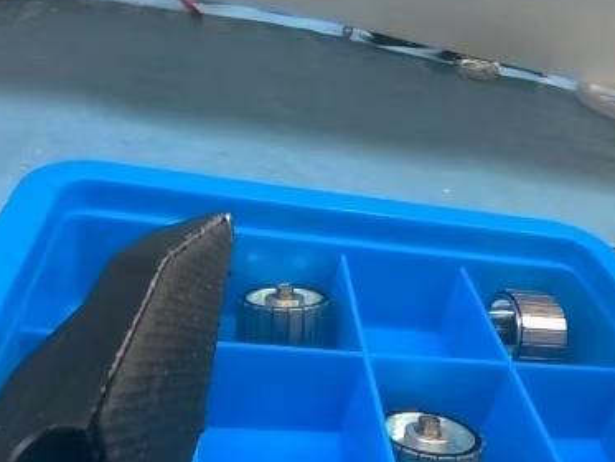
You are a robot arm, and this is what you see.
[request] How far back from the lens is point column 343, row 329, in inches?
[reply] around 8.8 inches
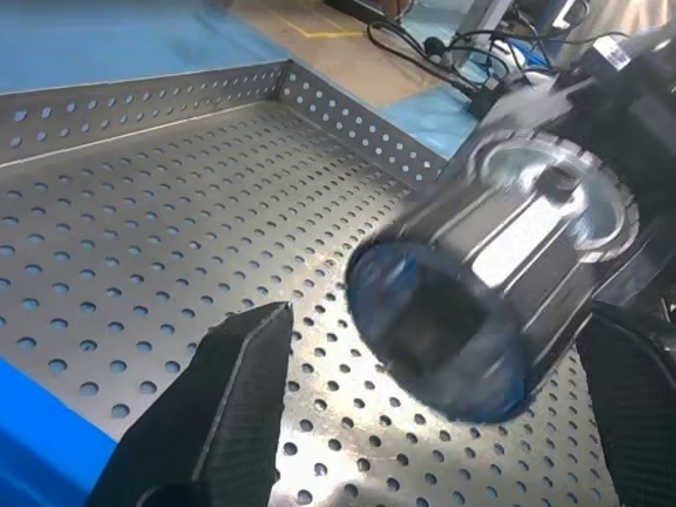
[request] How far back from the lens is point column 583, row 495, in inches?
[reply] around 10.3 inches
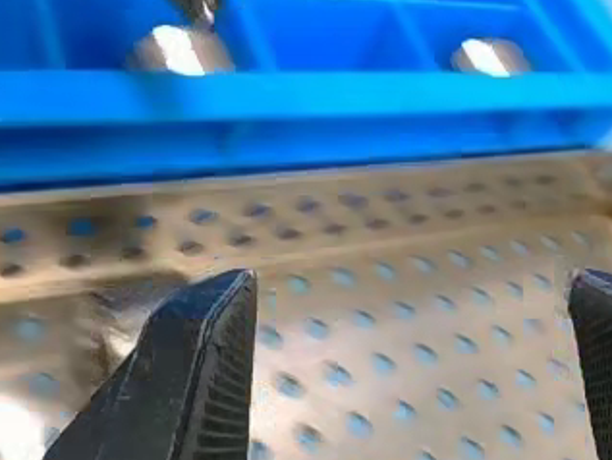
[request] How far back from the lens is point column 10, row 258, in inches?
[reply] around 6.7 inches
